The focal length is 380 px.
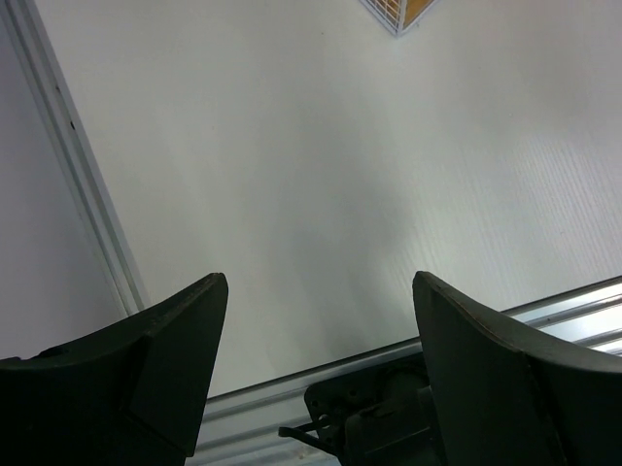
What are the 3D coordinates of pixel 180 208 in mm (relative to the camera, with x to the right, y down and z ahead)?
(-140, -26, 390)

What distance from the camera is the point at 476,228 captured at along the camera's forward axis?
1.137 ft

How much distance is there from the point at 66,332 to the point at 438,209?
0.391m

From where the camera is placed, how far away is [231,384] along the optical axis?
40.0 centimetres

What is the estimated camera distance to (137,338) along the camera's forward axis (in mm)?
83

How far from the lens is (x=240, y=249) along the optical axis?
0.384m

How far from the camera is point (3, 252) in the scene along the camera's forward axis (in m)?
0.350

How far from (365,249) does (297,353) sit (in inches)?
5.03

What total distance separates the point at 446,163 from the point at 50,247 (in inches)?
16.24

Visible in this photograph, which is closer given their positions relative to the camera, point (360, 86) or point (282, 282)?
point (360, 86)

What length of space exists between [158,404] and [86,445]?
2.3 centimetres

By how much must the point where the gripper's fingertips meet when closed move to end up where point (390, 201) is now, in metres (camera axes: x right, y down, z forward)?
(0.069, -0.049, 0.207)

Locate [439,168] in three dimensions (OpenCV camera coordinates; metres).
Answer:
(0.113, -0.060, 0.347)

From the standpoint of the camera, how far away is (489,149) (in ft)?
1.110

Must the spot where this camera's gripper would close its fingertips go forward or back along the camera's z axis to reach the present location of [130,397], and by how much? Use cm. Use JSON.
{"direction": "back", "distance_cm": 7.4}

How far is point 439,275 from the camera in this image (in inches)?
14.00

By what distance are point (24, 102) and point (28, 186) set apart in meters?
0.103

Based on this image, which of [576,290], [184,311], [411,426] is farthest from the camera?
[576,290]

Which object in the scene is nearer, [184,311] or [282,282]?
[184,311]

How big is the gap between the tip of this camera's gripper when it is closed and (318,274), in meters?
0.226

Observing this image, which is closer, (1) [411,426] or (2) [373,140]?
(1) [411,426]

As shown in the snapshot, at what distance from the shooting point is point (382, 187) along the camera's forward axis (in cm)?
35.6

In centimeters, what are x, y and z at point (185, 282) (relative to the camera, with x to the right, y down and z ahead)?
(-13.7, 5.1, 39.7)

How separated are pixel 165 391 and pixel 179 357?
1.0cm

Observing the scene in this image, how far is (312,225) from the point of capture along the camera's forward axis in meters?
0.370

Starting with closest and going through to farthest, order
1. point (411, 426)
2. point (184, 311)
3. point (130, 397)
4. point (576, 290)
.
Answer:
1. point (130, 397)
2. point (184, 311)
3. point (411, 426)
4. point (576, 290)

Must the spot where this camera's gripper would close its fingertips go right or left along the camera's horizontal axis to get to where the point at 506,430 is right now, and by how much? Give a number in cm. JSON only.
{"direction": "right", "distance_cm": 3.7}
